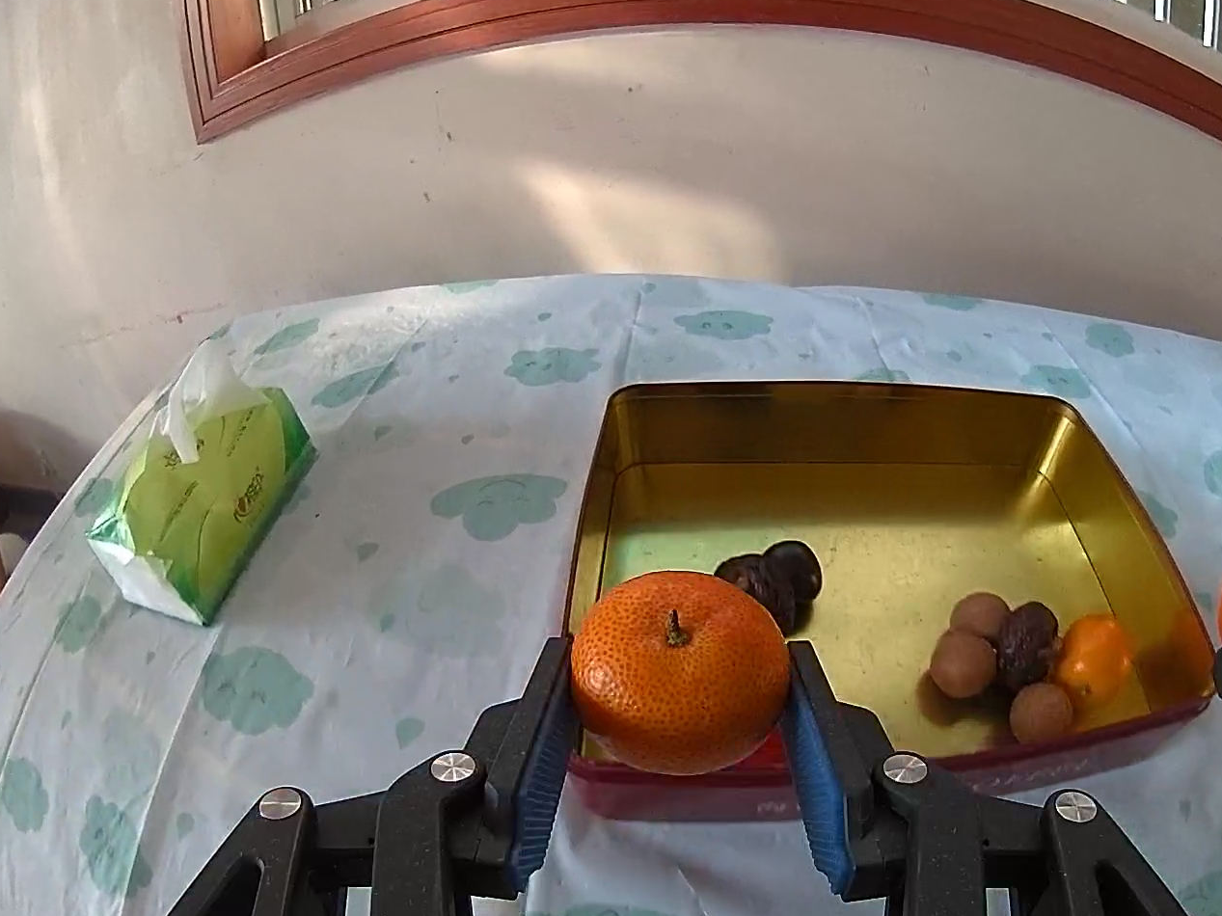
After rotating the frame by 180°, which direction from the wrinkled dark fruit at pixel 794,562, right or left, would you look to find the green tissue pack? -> right
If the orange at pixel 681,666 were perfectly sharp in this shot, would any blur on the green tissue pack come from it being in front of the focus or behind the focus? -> behind the focus
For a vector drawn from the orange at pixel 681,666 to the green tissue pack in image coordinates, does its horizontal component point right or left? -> left
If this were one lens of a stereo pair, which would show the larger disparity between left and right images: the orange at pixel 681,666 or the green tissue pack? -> the orange
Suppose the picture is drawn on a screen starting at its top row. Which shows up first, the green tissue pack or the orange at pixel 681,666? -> the green tissue pack
